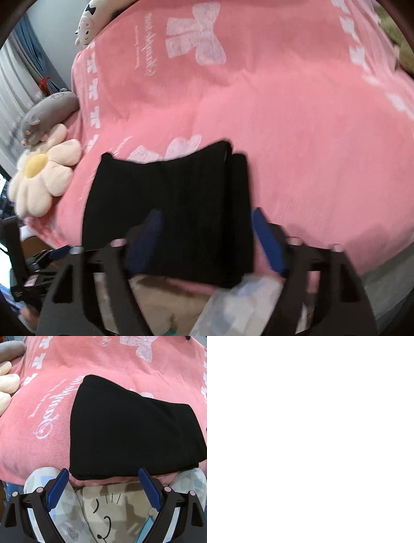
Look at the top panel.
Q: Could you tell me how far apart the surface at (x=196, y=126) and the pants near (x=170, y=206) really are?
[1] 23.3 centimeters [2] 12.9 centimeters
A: [1]
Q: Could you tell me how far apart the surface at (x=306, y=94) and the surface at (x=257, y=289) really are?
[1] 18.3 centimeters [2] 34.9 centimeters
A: [2]
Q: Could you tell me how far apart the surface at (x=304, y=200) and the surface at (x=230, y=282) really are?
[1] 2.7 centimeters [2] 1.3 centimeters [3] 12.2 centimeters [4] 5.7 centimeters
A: [3]
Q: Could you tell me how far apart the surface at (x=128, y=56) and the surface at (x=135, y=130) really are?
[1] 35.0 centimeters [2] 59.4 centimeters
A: [1]
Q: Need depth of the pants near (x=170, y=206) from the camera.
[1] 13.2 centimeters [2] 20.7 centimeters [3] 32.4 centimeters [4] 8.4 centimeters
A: [2]
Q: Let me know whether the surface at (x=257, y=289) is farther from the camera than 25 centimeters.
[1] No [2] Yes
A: [1]
